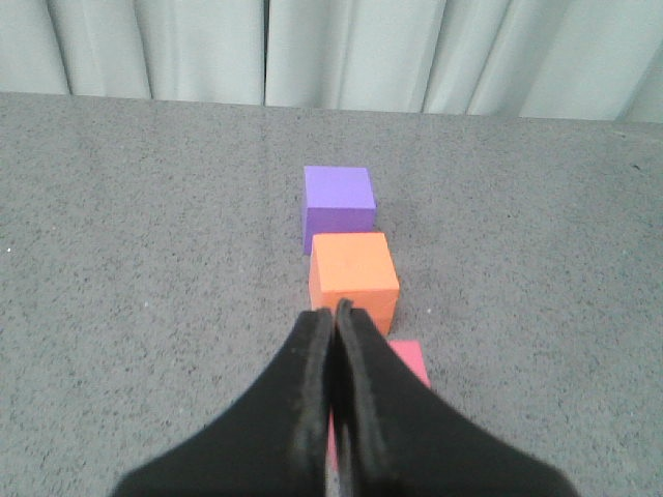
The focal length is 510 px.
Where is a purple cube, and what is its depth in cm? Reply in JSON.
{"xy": [339, 201], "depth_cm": 44.3}
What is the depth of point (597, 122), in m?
0.713
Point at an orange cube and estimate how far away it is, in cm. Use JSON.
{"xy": [350, 263], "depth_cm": 38.8}
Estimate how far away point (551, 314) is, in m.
0.455
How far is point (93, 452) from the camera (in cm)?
33.1
